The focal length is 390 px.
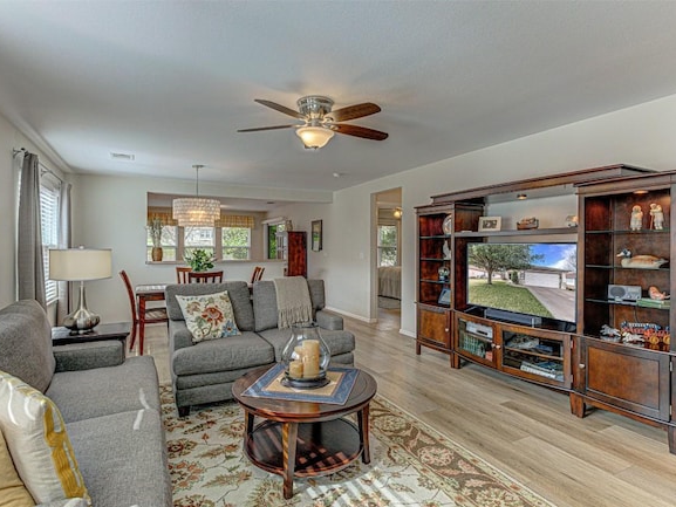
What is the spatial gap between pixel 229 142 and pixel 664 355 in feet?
13.4

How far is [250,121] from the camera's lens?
11.5 feet

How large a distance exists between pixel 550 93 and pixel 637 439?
2.50 m

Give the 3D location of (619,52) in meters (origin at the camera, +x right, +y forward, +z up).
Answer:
(1.62, 2.35, 1.17)

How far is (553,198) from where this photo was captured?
3893mm

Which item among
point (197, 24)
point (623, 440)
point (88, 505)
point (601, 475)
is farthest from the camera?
point (623, 440)

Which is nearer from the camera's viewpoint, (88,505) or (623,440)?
(88,505)

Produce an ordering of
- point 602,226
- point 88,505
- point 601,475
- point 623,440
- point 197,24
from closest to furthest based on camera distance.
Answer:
point 88,505
point 197,24
point 601,475
point 623,440
point 602,226

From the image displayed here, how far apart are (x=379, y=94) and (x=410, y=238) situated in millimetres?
3127

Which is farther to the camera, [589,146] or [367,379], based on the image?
[589,146]

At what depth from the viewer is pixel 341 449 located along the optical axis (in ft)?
7.62

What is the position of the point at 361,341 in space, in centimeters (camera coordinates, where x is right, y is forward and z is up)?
(32, 549, -122)

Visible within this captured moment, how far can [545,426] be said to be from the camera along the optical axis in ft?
9.67

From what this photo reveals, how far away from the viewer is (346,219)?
7.53 m

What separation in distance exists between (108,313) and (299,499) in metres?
5.38

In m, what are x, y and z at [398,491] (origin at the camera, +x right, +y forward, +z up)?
(0.32, 2.14, -1.28)

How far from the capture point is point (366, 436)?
92.1 inches

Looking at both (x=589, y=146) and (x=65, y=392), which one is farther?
(x=589, y=146)

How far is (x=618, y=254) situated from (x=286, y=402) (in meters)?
2.90

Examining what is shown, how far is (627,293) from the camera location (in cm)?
311

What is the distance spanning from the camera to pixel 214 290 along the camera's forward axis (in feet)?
12.3

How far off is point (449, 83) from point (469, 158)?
7.17 ft

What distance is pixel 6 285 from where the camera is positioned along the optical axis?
10.2 ft
